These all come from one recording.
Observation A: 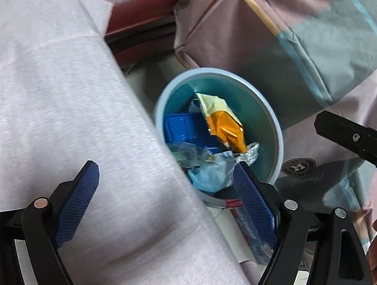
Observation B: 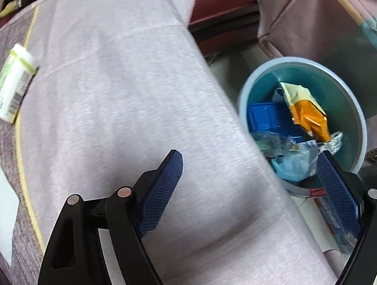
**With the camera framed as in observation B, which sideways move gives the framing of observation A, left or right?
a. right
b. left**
a. right

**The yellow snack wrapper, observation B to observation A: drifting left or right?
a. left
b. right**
a. left

